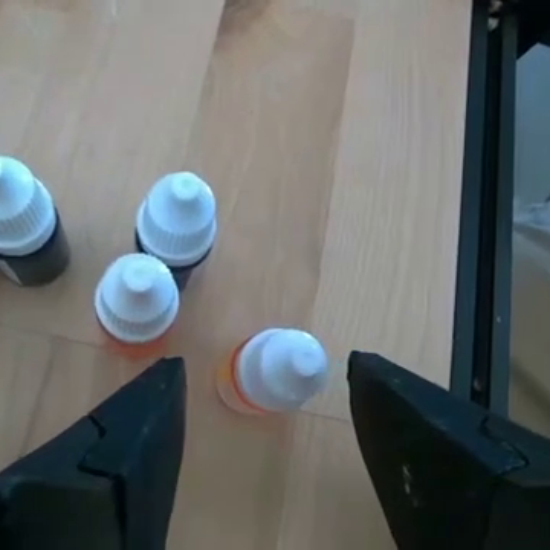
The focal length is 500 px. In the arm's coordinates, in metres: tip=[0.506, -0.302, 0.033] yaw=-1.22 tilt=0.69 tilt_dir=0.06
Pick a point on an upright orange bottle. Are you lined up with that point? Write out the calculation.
Upright orange bottle: at (271, 372)
Spot straight below the gripper: (263, 367)
Offset right in the picture ≈ -0.004 m
Offset up in the picture ≈ -0.003 m
Picture right, in the arm's axes = (cos(yaw), sin(yaw)) = (cos(-1.22), sin(-1.22)) = (0.344, -0.939)
Picture up, in the arm's axes = (-sin(yaw), cos(yaw)) = (0.939, 0.344)
Move = offset right * picture right + offset up * picture up = -0.004 * (0.344, -0.939) + (-0.003) * (0.939, 0.344) = (-0.004, 0.003) m
Goal = tip + move = (0.506, -0.302) + (-0.004, 0.003) = (0.502, -0.299) m
Length of the move = sqrt((-0.004)^2 + 0.003^2) = 0.005 m
Lined up (within 0.02 m)? 0.005 < 0.02, so yes
